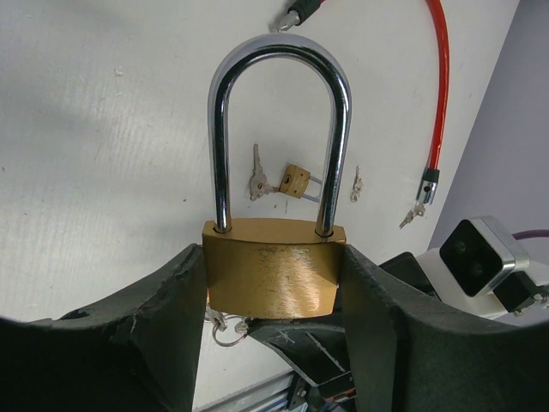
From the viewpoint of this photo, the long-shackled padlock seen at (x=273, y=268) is 133 mm away.
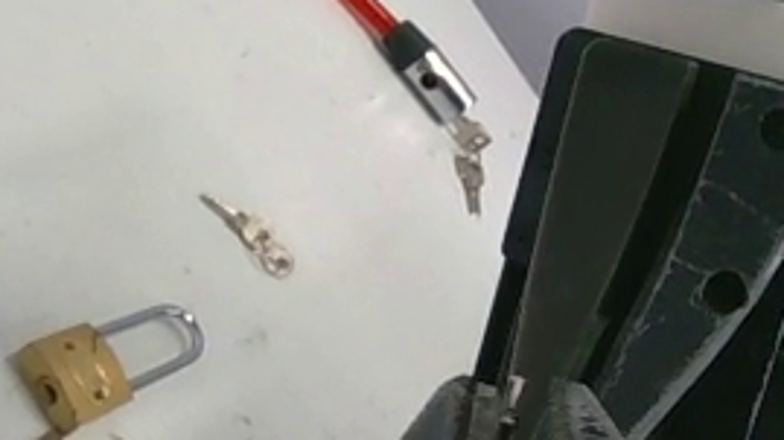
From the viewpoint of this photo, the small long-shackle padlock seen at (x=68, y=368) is 354 mm away.
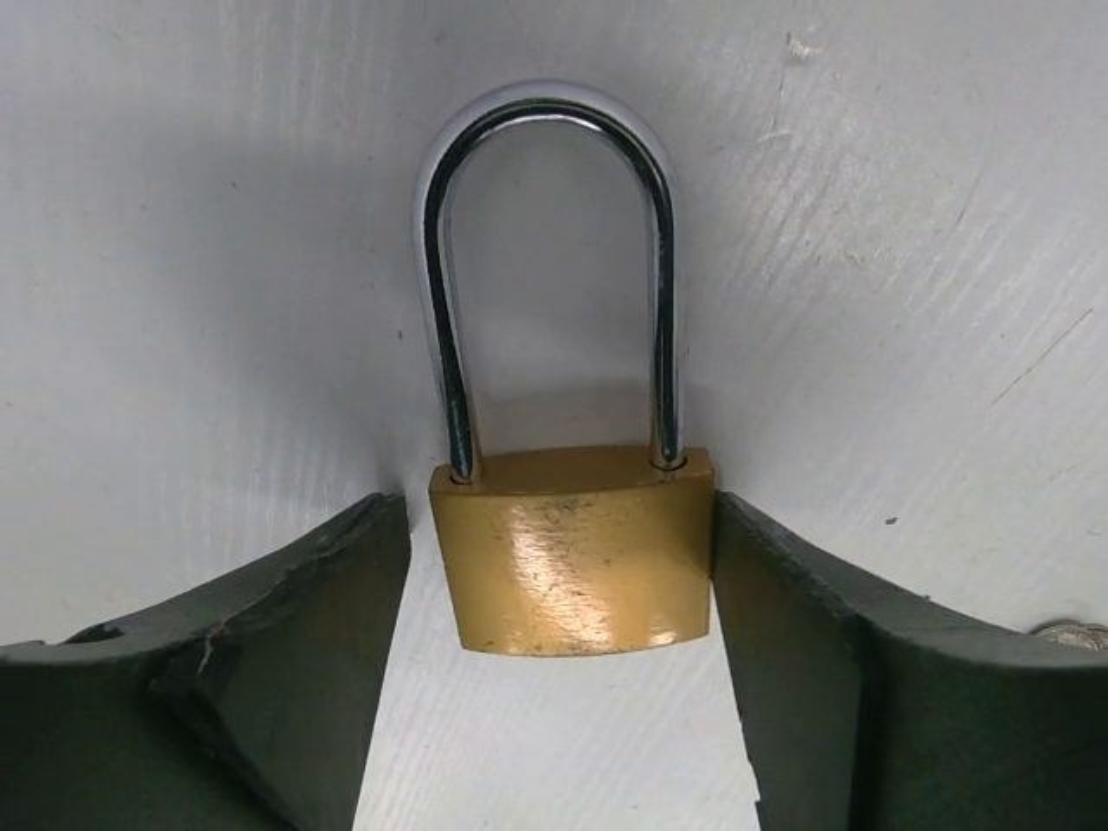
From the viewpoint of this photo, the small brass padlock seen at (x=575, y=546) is 135 mm away.
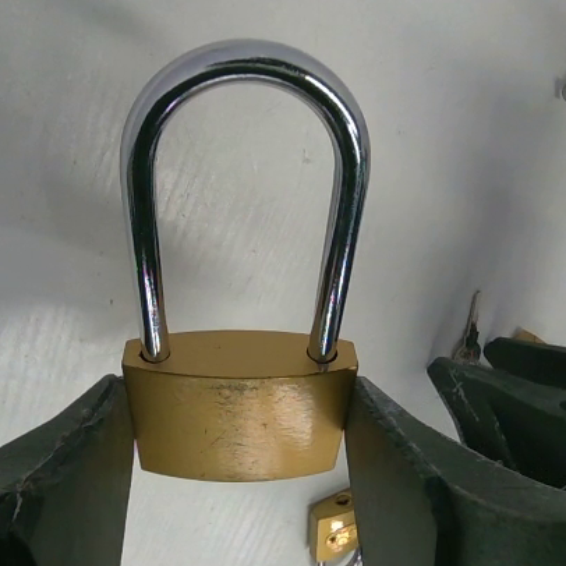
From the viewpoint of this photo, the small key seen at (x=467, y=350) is 276 mm away.
